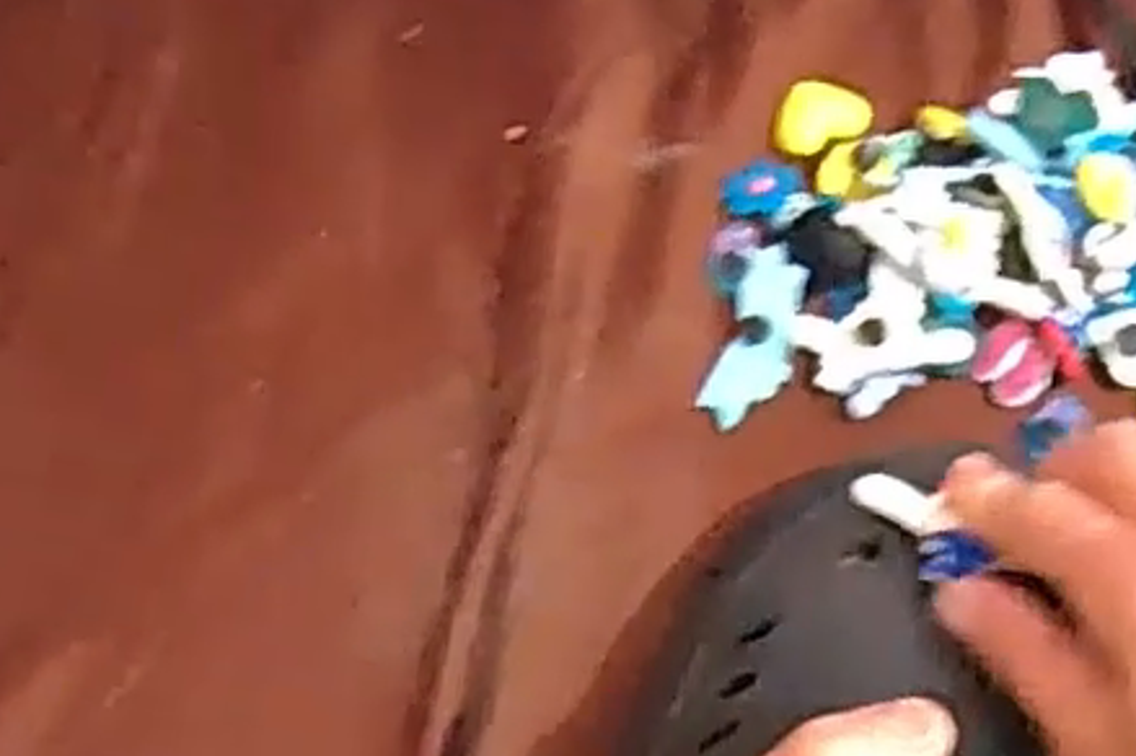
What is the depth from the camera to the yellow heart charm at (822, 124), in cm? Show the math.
Opposite edges: (773, 119), (874, 119)
Real size across the line of sight ≈ 3.6 cm
Size in pixels = 874 - 773 = 101 px
Focal length ≈ 1500 px
Distance = focal length * real size / size in pixels = 1500 * 3.6 / 101 = 53.5 cm
